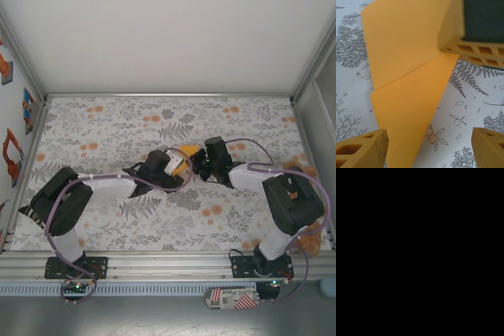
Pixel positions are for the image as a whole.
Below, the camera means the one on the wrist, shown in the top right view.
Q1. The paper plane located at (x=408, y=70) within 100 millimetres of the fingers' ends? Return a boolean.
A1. true

